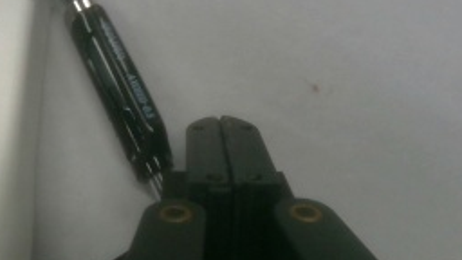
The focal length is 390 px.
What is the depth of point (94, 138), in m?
0.11
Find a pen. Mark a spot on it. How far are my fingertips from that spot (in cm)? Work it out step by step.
Where the fingertips would meet: pixel (214, 153), depth ~ 11.2 cm
Pen: pixel (116, 78), depth ~ 11.1 cm
Ahead = object depth - fingertip depth = 11.1 - 11.2 = -0.1 cm
Right of the fingertips ~ -2.8 cm
Down from the fingertips ~ -2.1 cm
Distance = sqrt(ahead**2 + right**2 + down**2) = sqrt((-0.1)**2 + (-2.8)**2 + (-2.1)**2) = 3.5 cm
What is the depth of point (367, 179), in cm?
11.5
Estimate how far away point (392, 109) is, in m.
0.12
